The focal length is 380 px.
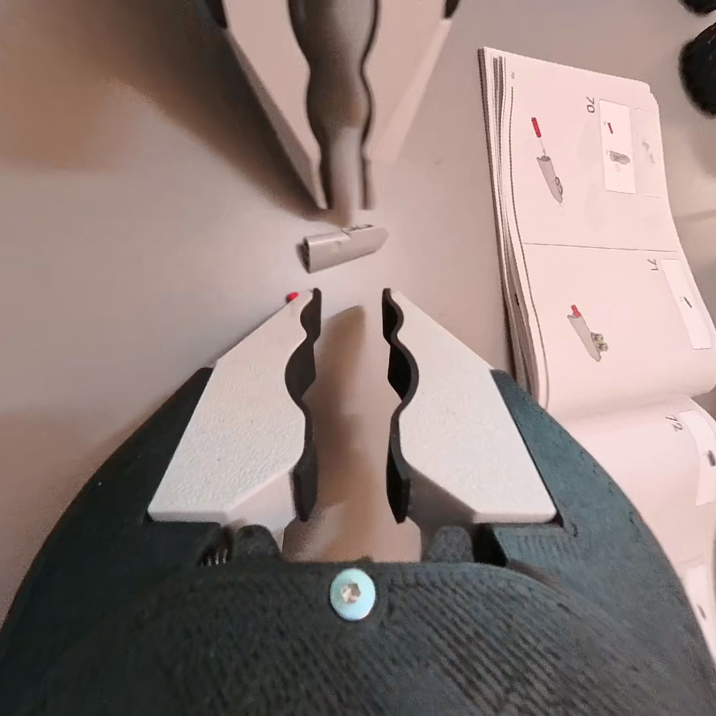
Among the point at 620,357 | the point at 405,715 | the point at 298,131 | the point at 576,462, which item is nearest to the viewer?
the point at 405,715

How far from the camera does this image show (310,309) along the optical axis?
119mm

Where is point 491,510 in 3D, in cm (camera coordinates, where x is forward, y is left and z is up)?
(6.6, -2.2, -2.5)

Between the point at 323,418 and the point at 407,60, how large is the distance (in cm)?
13.1

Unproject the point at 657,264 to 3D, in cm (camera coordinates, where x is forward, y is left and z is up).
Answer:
(22.1, -17.2, 5.5)

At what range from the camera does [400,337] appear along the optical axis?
0.104 m

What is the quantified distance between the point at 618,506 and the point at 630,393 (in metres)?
0.169

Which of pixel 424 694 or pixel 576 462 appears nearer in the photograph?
pixel 424 694

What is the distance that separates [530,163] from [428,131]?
0.200ft

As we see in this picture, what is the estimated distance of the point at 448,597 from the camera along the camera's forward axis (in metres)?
0.052

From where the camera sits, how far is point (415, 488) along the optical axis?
7.2cm

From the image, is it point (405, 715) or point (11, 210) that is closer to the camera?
point (405, 715)

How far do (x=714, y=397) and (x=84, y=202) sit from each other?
0.356 meters

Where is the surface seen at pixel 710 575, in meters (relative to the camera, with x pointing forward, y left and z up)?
(0.244, -0.209, -0.127)

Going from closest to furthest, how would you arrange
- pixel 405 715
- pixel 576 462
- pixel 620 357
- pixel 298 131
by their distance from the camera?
pixel 405 715
pixel 576 462
pixel 298 131
pixel 620 357

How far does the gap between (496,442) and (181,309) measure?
0.121m

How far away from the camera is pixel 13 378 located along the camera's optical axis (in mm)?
127

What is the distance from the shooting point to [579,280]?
0.199 meters

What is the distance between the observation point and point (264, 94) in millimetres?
117

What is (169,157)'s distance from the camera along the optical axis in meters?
0.141

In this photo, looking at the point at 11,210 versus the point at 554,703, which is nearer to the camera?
the point at 554,703

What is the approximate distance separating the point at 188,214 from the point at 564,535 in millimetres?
152

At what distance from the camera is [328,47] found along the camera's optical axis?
0.529 ft
